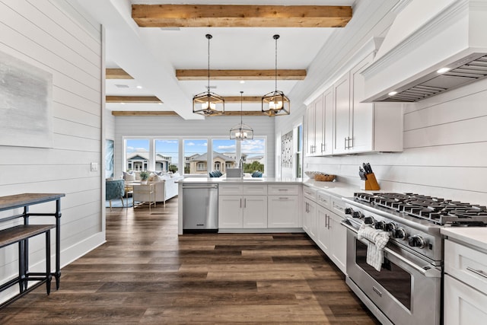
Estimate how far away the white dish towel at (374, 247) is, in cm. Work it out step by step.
Edges: (386, 231), (376, 270)
True span ≈ 27.6 cm
Span in the image = sqrt((386 - 376)^2 + (270 - 231)^2) = 40 px
Focal length ≈ 250 px
Distance from the camera = focal length * true span / span in the image = 250 * 27.6 / 40 = 172.5 cm
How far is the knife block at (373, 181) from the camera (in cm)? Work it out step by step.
Edges: (372, 172), (372, 191)
True span ≈ 18.7 cm
Span in the image = 191 - 172 = 19 px
Distance from the camera = focal length * true span / span in the image = 250 * 18.7 / 19 = 246.1 cm
